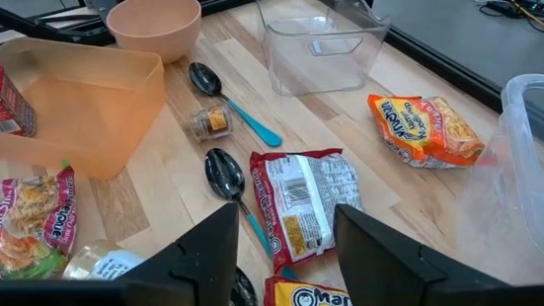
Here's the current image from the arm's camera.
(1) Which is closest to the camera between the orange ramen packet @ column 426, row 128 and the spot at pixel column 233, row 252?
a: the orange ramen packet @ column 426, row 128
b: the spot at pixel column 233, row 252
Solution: b
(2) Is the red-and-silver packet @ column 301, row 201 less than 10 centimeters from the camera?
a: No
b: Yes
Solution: a
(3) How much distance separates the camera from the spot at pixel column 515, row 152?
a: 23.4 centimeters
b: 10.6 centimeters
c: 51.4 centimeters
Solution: a
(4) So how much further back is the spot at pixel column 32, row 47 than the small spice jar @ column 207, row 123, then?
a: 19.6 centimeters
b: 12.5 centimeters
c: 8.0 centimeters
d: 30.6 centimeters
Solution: c
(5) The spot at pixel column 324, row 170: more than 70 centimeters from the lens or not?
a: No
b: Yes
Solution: a
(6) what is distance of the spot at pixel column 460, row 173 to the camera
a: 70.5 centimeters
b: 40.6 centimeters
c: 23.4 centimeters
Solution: b
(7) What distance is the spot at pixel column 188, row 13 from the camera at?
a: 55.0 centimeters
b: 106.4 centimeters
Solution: a
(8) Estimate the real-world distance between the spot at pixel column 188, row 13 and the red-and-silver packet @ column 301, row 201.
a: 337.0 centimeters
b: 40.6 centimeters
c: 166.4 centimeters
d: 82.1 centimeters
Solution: b
